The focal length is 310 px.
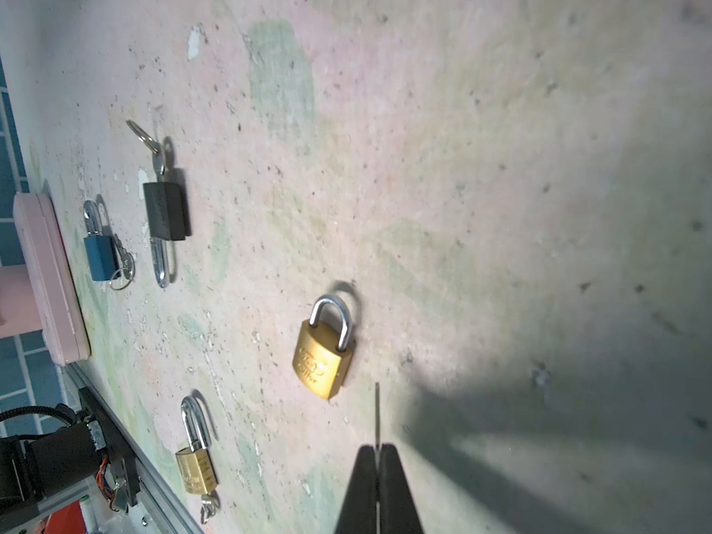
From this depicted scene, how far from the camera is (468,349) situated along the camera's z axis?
0.268 ft

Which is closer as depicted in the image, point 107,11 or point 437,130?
point 437,130

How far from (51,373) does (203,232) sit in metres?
0.69

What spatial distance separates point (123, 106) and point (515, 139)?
0.24 meters

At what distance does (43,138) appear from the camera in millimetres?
388

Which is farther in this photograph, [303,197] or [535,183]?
[303,197]

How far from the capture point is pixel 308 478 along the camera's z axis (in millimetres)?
140

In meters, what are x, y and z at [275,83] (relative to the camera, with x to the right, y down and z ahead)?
(-0.028, -0.061, 0.117)

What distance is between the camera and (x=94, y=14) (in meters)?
0.22

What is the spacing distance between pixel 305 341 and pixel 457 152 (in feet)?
0.25

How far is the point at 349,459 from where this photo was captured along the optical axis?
120mm

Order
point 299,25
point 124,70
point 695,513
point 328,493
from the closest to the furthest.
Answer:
point 695,513 < point 299,25 < point 328,493 < point 124,70

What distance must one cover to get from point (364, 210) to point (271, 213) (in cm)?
4.8

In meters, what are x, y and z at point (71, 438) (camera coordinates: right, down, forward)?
(-0.334, 0.189, 0.378)

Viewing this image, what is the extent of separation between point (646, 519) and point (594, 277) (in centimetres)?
5.0

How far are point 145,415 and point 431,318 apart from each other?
32.7cm

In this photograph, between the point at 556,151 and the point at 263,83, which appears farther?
the point at 263,83

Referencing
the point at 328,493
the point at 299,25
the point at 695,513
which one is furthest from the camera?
the point at 328,493

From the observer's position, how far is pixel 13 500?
0.33 metres

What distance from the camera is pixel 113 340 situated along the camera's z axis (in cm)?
33.1

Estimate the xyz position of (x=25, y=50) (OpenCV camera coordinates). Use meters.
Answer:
(-0.348, -0.214, 0.365)

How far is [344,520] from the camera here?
6.4 centimetres

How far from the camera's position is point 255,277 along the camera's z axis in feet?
0.47
